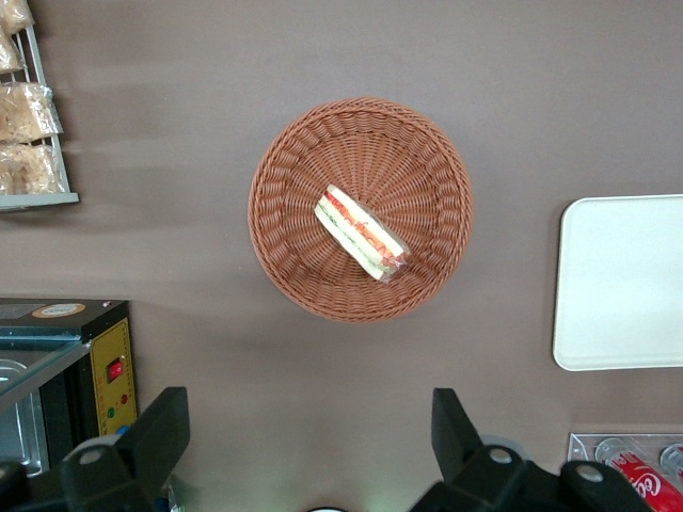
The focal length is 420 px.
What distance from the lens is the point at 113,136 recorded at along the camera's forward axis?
22.50 inches

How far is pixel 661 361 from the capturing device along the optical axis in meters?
0.638

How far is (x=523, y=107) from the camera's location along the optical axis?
565 mm

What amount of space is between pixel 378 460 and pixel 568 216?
48.1cm

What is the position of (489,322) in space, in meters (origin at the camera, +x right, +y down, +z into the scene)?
(0.220, 0.093, 0.629)

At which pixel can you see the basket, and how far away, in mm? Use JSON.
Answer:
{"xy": [289, 267], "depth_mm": 581}

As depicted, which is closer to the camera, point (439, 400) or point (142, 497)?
point (142, 497)

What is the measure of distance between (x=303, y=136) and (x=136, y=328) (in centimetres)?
38.6

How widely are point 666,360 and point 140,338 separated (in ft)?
2.670

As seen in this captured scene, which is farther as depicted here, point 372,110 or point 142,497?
point 372,110

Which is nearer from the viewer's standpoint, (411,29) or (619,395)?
(411,29)

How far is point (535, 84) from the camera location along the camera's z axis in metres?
0.559

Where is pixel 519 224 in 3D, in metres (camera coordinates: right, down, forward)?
(0.253, -0.054, 0.598)

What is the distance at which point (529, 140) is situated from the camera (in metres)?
0.574

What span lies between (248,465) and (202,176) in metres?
0.468

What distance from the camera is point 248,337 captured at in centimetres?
63.3

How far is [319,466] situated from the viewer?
2.227ft

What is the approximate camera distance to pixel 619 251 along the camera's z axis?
605mm
